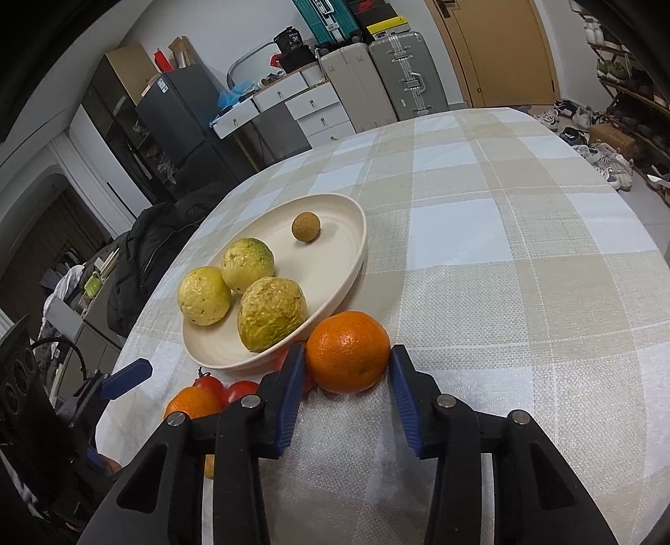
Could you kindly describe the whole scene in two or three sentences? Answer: A table with a checked cloth fills much of the view, holding a pale oval plate of fruit with more fruit and some tomatoes beside it. A gripper reaches in from the bottom edge with its fingers on either side of an orange. Behind the table are suitcases, a white desk with drawers, a door and a rack of shoes.
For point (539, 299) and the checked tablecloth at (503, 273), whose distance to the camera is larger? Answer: The checked tablecloth at (503, 273).
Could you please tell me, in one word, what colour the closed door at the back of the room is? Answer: Brown
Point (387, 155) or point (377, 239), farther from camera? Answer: Point (387, 155).
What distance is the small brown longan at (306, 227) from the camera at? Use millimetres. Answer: 233 millimeters.
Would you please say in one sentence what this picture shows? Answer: A black two-fingered gripper is positioned around an orange on a table, next to a plate of fruit.
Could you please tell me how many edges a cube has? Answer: A cube has twelve edges.
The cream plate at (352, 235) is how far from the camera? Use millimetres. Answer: 218 millimeters.
